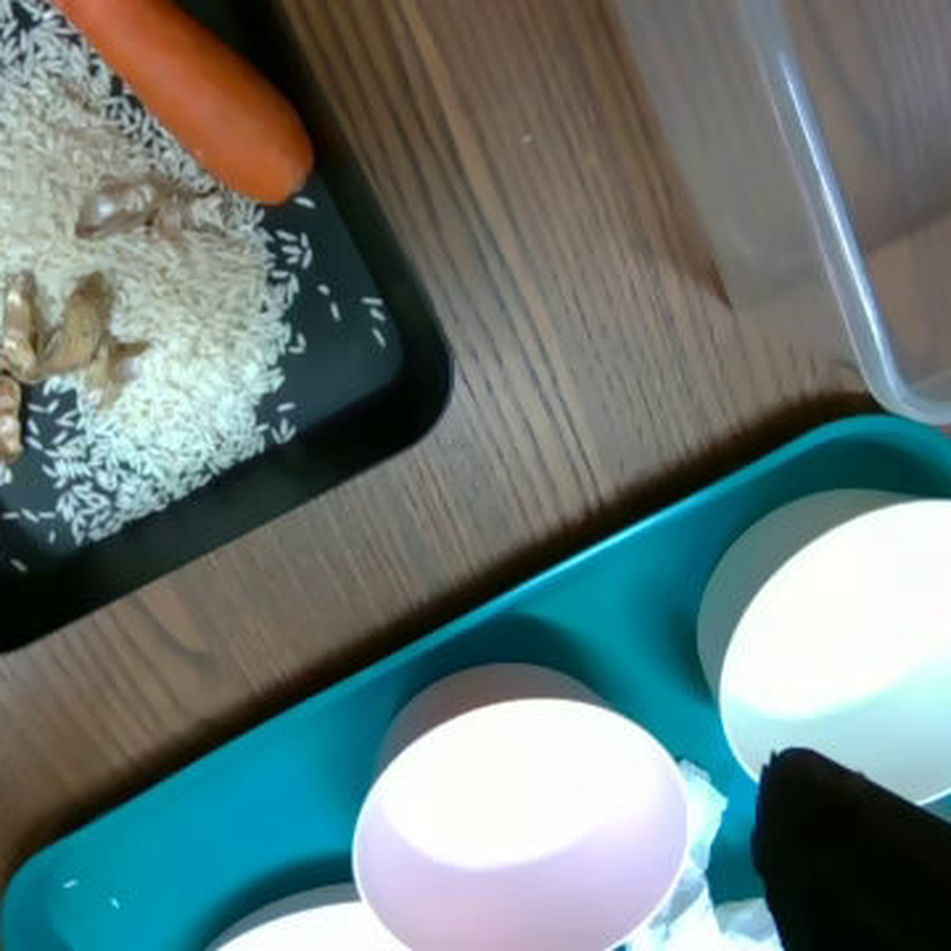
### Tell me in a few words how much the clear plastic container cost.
Can't tell its price from a photo.

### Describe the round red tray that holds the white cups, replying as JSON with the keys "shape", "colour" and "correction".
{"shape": "long with rounded corners", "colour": "teal", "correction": "The tray under the cups is teal and long, not red and round."}

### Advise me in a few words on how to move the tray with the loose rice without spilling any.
Keep it level and move slowly.

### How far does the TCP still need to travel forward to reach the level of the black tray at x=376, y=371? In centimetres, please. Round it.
21 centimeters.

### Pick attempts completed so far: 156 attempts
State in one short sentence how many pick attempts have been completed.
156 attempts have been completed so far.

